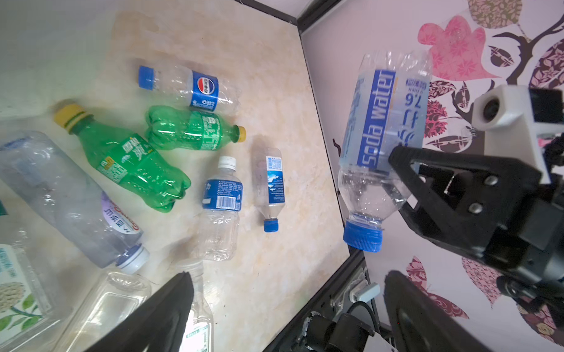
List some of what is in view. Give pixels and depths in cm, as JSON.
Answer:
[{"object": "Pepsi bottle", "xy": [195, 88], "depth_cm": 33.0}]

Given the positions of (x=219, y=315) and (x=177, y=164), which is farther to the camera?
(x=219, y=315)

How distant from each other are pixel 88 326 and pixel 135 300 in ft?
0.132

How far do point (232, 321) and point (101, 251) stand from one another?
249 millimetres

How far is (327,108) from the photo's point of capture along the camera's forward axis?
0.686 m

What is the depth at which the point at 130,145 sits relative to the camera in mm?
262

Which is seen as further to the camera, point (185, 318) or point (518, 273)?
point (518, 273)

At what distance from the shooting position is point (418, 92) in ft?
0.521

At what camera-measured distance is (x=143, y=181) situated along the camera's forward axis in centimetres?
27.1

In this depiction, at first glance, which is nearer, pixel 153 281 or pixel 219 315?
pixel 153 281

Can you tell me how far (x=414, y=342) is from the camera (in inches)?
3.04

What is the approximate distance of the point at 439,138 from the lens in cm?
49.6

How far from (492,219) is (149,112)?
1.235 ft

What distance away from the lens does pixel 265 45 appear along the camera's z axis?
52.4cm

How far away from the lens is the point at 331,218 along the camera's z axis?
0.629 meters

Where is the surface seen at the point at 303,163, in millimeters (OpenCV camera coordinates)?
(61, -35, 571)

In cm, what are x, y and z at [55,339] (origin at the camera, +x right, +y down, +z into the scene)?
(-25.4, 17.1, 24.7)

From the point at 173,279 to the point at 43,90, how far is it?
0.328m
